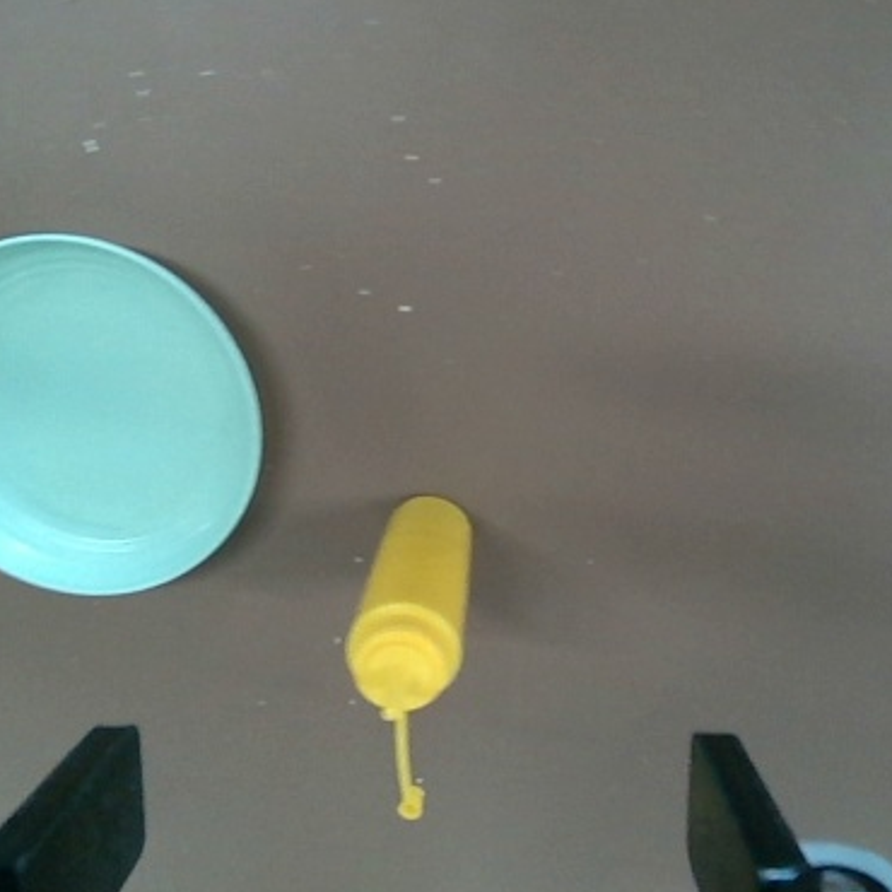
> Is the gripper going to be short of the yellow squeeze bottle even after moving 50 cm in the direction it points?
nope
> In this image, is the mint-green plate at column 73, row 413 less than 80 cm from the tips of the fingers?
yep
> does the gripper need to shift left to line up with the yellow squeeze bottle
yep
